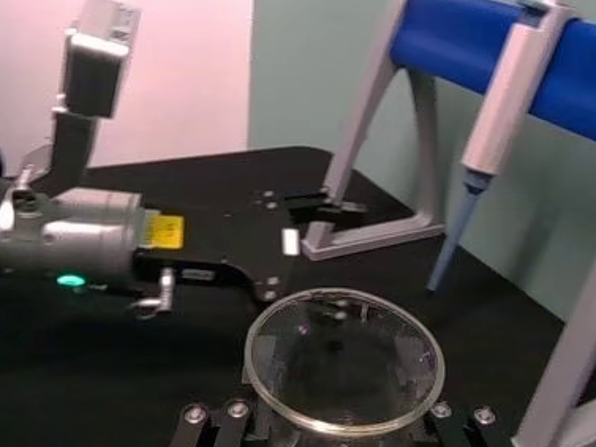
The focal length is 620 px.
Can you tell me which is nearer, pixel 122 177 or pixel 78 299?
pixel 78 299

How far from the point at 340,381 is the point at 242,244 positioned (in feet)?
0.689

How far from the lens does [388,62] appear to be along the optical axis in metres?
0.548

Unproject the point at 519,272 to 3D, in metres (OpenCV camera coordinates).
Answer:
(0.213, 0.046, 0.603)

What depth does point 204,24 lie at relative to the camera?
1029 millimetres

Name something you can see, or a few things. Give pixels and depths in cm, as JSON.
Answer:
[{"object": "flask", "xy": [343, 364], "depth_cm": 17.9}]

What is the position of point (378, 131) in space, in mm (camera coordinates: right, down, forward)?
(102, -116, 777)

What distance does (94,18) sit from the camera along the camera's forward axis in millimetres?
263

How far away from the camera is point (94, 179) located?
741 millimetres

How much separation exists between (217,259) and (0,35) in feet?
2.395

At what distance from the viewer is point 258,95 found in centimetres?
109.0

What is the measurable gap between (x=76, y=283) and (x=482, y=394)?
298 millimetres

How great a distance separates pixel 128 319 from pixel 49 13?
2.018 ft

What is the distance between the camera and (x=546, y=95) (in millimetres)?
406

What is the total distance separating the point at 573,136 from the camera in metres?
0.518

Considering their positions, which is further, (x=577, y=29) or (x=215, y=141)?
(x=215, y=141)

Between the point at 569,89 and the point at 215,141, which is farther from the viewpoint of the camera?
the point at 215,141

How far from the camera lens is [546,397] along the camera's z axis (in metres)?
0.398
